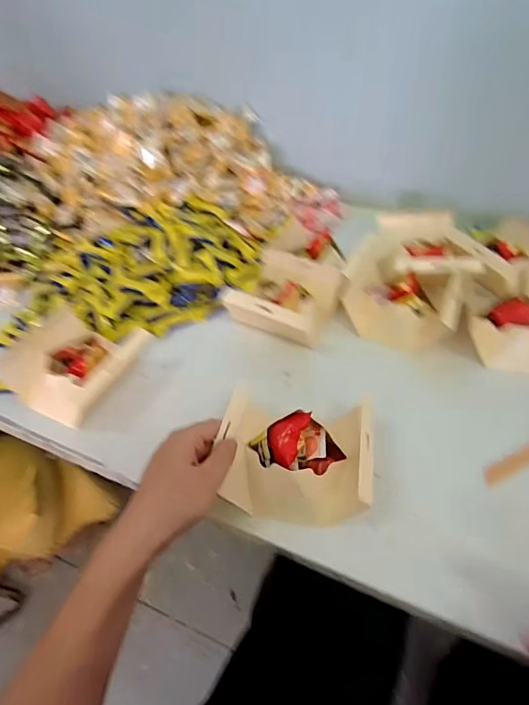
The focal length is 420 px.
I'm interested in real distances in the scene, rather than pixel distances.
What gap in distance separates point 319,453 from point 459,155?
888mm

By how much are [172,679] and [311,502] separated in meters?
0.853

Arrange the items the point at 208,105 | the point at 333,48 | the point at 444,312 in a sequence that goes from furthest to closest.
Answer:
the point at 333,48 > the point at 208,105 > the point at 444,312

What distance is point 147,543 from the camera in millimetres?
351

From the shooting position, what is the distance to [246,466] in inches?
17.76

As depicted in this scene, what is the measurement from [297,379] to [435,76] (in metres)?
0.865

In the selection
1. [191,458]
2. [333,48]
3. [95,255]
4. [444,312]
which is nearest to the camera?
[191,458]

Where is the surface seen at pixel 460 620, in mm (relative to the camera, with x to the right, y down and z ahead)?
(170, 232, 365)

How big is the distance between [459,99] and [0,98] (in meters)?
1.092

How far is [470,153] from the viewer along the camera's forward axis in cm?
97.6

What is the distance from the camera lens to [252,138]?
0.830 metres

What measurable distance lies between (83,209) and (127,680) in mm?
1024

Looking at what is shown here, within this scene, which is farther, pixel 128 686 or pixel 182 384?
pixel 128 686

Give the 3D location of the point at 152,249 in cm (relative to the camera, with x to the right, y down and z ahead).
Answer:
(-18.0, -16.6, 67.8)

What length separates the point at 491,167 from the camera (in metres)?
0.950

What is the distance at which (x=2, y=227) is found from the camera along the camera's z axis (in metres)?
0.751

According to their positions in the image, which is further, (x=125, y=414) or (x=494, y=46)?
(x=494, y=46)

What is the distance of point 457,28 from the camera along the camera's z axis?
0.906 meters

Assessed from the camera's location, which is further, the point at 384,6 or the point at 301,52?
the point at 301,52

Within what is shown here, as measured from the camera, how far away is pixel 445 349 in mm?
575

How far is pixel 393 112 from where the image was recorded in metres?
1.073

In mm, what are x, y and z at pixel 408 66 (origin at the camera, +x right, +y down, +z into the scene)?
(343, -683, 1005)

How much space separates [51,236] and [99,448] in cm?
45.1
